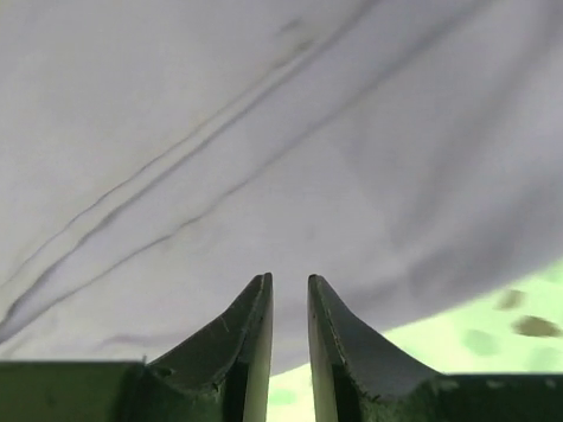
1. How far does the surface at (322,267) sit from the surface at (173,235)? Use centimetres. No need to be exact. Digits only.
8
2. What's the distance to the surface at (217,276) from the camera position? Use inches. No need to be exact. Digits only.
10
